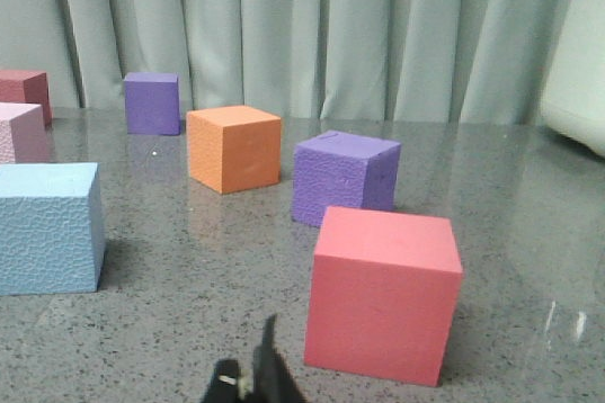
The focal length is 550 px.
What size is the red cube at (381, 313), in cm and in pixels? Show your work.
True size ≈ 8.0 cm
Endpoints: (373, 376), (395, 214)
Apparent size = √((395 − 373)² + (376 − 214)²) = 163 px
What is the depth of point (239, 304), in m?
0.313
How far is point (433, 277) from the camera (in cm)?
23.1
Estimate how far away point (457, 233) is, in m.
0.412
